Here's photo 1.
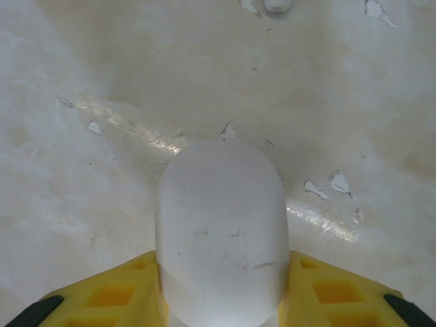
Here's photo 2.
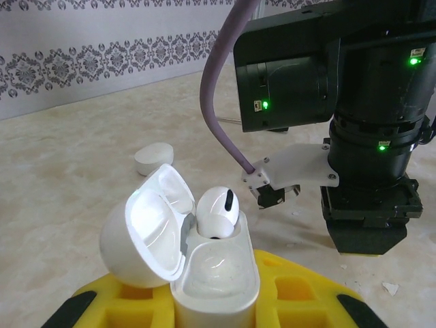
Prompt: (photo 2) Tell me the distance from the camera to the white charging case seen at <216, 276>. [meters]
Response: 0.066 metres

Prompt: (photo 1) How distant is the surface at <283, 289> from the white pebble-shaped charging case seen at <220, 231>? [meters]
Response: 0.025 metres

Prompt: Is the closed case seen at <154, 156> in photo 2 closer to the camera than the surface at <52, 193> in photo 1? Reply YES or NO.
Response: NO

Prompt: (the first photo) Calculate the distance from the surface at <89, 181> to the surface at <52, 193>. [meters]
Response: 0.016 metres

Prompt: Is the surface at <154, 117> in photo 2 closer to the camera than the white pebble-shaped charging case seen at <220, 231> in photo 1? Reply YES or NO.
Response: NO

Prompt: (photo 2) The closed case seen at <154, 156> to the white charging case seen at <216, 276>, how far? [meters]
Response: 0.313 metres

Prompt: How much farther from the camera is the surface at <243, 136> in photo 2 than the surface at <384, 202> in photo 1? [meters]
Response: 0.373 metres

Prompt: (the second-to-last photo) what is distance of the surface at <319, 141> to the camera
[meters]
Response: 0.107 metres

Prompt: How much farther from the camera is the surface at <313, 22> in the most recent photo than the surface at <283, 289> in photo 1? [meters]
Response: 0.066 metres

